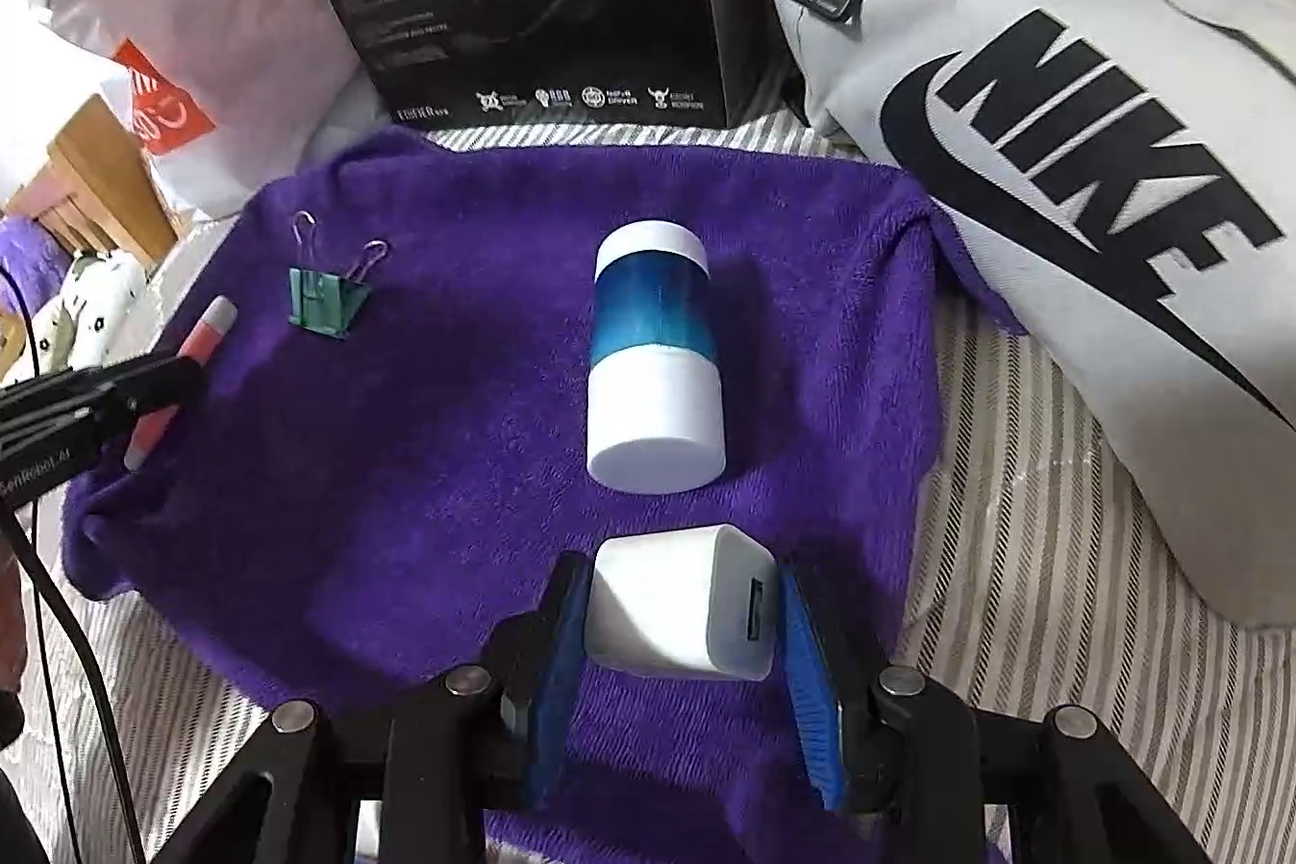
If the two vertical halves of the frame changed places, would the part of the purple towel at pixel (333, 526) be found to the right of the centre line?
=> yes
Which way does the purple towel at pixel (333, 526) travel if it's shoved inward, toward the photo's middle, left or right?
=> right
